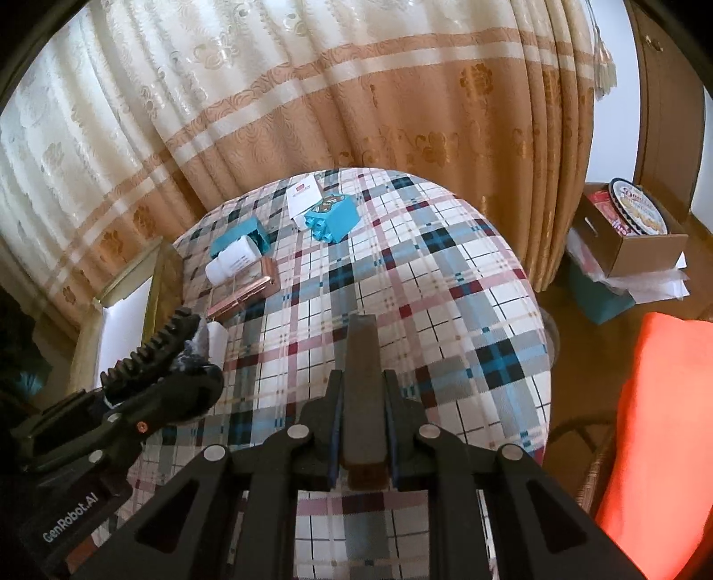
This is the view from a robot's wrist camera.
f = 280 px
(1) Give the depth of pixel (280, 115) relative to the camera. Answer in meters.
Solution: Its depth is about 0.348 meters.
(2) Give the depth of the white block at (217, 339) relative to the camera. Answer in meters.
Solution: Its depth is about 0.199 meters.
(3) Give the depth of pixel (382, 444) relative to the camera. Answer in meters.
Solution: Its depth is about 0.080 meters.
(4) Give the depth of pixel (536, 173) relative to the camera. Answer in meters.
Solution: Its depth is about 0.448 meters.
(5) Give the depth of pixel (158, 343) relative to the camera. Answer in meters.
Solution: Its depth is about 0.111 meters.
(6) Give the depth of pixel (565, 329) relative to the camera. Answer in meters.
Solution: Its depth is about 0.702 meters.
